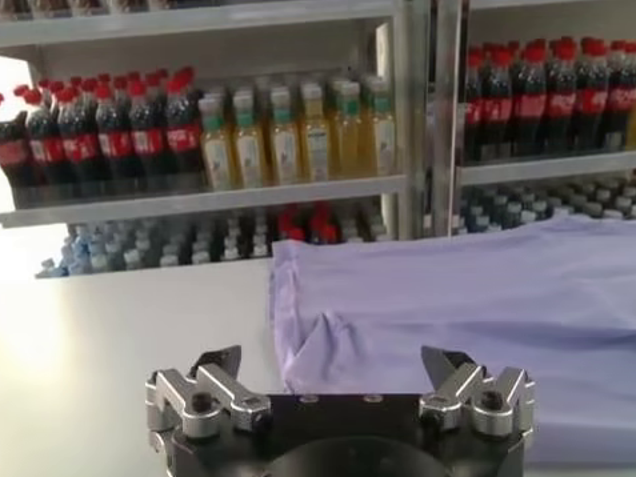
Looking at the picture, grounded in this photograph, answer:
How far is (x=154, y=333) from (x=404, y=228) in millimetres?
785

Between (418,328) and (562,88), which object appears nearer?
(418,328)

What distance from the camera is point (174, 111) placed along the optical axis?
35.09 inches

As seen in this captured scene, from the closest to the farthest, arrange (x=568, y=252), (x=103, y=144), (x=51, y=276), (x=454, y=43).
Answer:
(x=568, y=252) → (x=454, y=43) → (x=103, y=144) → (x=51, y=276)

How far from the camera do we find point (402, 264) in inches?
16.50

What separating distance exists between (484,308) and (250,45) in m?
1.047

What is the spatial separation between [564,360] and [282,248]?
27.3 cm

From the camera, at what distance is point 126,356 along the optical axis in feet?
1.029

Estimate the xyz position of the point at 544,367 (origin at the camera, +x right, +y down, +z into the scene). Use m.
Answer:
(0.145, 0.082, 0.282)

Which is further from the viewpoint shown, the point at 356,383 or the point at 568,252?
the point at 568,252

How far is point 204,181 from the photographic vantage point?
0.961 metres

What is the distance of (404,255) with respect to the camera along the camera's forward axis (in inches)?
17.16

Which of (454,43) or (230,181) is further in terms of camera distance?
(230,181)

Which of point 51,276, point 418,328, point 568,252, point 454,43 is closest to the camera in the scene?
point 418,328

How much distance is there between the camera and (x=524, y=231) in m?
0.472

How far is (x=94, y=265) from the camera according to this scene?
1.009 meters

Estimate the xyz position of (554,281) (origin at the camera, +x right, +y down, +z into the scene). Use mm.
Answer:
(199, 37, 374)

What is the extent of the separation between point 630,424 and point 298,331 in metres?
0.209

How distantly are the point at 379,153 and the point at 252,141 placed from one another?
273 millimetres

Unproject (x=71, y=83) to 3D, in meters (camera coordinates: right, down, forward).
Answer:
(-0.599, -0.376, 1.052)

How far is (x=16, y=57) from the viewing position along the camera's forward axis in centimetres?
106.3

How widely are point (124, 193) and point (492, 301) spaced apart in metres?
0.829

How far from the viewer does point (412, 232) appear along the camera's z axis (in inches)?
39.68
